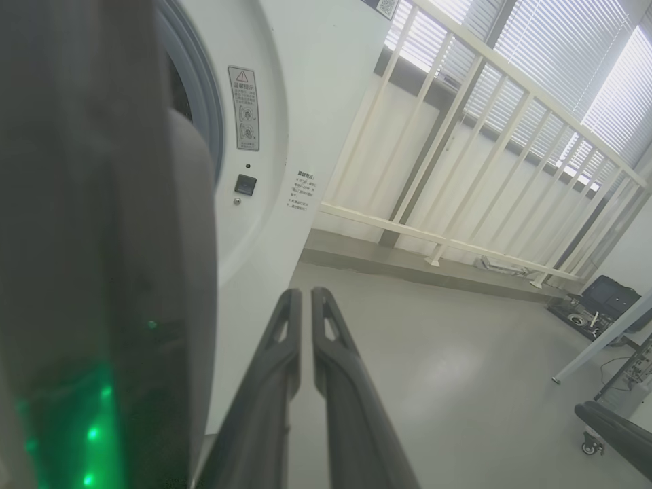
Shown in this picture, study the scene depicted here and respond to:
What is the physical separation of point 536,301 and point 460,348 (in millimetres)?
1349

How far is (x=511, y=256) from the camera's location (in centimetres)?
211.5

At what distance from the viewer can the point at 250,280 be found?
433mm

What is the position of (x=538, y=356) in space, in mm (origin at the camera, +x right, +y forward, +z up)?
(952, 1482, -502)

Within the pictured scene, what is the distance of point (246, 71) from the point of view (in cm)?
34.1

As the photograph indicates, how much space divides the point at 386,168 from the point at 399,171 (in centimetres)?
7.8

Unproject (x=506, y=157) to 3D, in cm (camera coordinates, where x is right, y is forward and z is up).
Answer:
(91.9, 173.8, 44.0)

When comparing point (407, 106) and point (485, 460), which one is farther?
point (407, 106)

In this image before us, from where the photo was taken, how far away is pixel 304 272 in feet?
4.435

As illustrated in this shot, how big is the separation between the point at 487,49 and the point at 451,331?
3.726ft

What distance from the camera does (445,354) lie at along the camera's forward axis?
1184 millimetres

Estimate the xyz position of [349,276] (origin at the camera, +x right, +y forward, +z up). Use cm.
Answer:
(10.6, 151.1, -14.6)

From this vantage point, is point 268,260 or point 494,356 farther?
point 494,356

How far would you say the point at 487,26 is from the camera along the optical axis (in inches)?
59.20

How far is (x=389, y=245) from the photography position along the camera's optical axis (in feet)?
6.318

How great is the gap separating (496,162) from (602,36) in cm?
86.7

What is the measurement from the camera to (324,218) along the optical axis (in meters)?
1.707

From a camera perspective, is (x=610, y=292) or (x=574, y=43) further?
(x=610, y=292)

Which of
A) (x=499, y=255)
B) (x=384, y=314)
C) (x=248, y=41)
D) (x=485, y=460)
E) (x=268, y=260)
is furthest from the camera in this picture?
(x=499, y=255)

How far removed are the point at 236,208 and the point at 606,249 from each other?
289.2 cm

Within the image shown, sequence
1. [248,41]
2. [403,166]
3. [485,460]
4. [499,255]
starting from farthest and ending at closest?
[499,255], [403,166], [485,460], [248,41]

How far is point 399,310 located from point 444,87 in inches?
38.60

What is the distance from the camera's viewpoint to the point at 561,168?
191.2 centimetres
